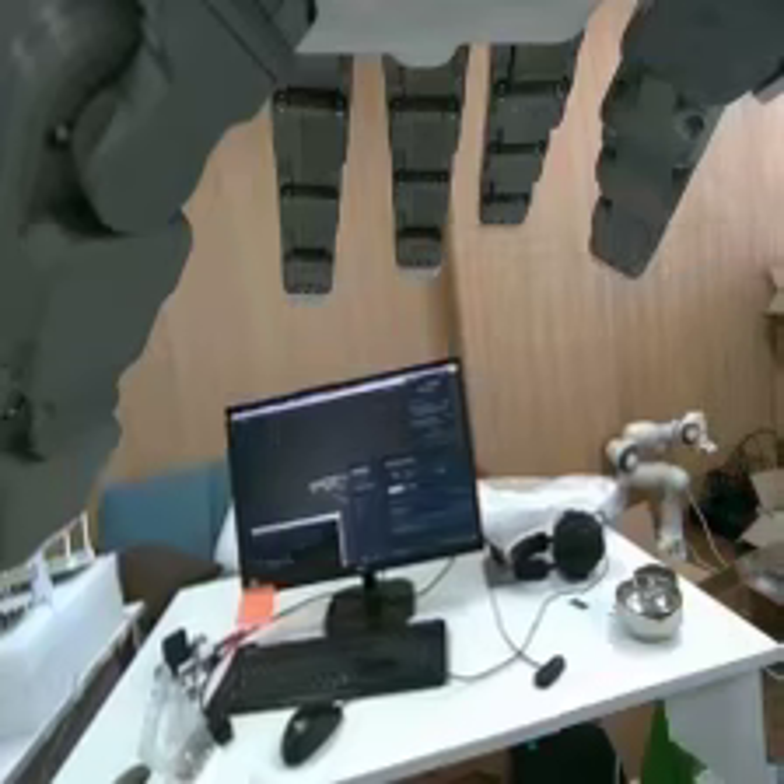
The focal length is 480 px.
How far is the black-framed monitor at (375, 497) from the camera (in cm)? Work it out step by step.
Real span ≈ 52.0 cm
Endpoints: (237, 517), (473, 483)
Span in pixels = √((473 − 237)² + (517 − 483)²) = 238 px
Depth = focal length × real span ÷ span in pixels = 480 × 52.0 ÷ 238 = 104.9 cm
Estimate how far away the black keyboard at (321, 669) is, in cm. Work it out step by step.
Real span ≈ 42.7 cm
Endpoints: (221, 683), (447, 652)
Span in pixels = √((447 − 221)² + (683 − 652)²) = 228 px
Depth = focal length × real span ÷ span in pixels = 480 × 42.7 ÷ 228 = 89.9 cm
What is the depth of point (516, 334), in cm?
266.6
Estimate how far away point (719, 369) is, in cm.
288.4
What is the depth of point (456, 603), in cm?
103.2
